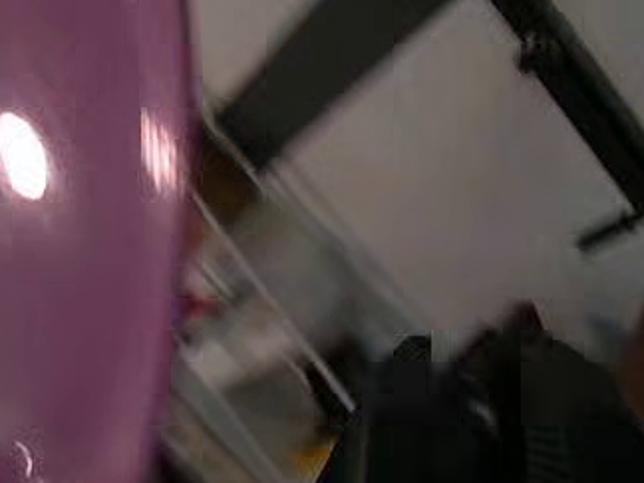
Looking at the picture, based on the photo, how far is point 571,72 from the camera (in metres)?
0.970

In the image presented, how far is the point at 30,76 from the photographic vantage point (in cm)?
20.2

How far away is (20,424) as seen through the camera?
185 millimetres

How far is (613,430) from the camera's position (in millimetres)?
79

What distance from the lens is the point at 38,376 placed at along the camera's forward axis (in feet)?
0.610

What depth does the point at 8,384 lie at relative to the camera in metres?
0.197

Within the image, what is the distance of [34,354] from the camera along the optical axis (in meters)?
0.191

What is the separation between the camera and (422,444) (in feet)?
0.255

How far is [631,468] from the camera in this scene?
0.244ft
